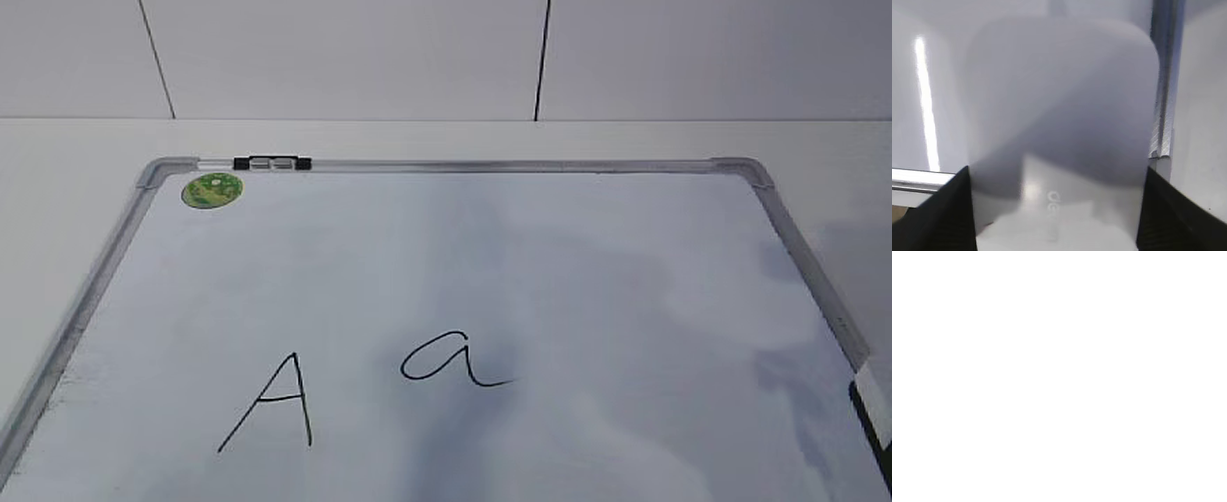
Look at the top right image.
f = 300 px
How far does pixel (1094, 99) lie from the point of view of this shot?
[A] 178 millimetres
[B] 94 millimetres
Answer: B
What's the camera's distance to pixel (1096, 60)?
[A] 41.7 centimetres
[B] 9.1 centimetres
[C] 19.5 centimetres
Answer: B
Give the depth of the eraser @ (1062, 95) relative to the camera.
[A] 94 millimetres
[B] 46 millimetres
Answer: A
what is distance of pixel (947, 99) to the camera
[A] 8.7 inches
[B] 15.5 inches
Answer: A
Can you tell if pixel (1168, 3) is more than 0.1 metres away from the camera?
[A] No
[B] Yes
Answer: B
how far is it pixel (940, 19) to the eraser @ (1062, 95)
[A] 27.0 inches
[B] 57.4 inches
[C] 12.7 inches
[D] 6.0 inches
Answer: D
